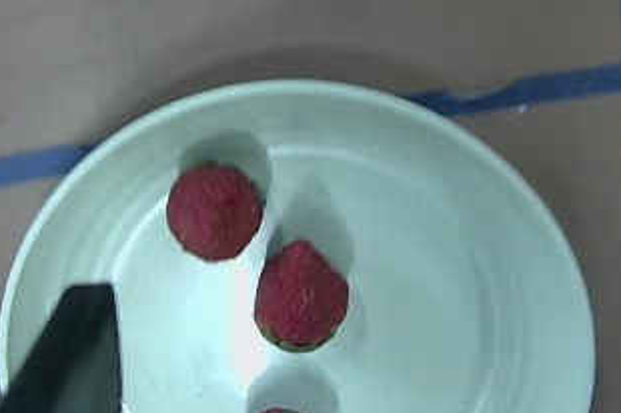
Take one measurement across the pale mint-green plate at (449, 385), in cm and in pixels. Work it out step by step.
Physical size ≈ 19.2 cm
Edges: (1, 320), (591, 320)
Size in the image = 591 − 1 = 590 px
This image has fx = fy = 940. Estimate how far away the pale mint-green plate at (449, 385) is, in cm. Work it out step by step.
Distance from the camera = focal length × physical size ÷ size in the image = 940 × 19.2 ÷ 590 = 30.6 cm
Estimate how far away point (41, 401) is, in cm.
11.1
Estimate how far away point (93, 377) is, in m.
0.13
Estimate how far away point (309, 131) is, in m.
0.30
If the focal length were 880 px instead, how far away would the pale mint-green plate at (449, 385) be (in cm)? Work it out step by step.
Distance from the camera = focal length × physical size ÷ size in the image = 880 × 19.2 ÷ 590 = 28.6 cm
